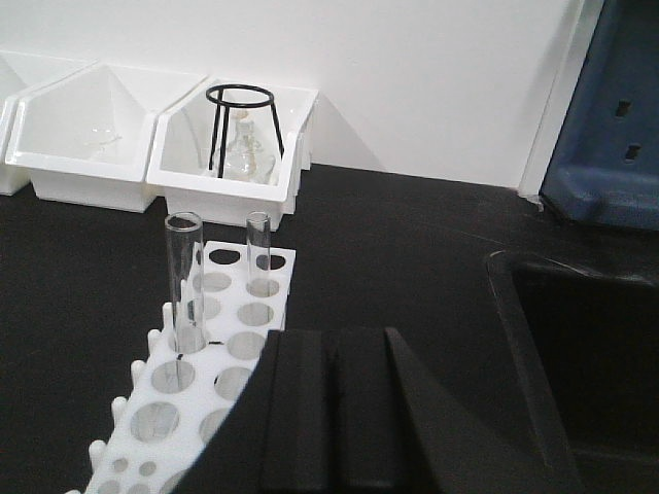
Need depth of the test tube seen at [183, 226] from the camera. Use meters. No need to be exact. 0.27
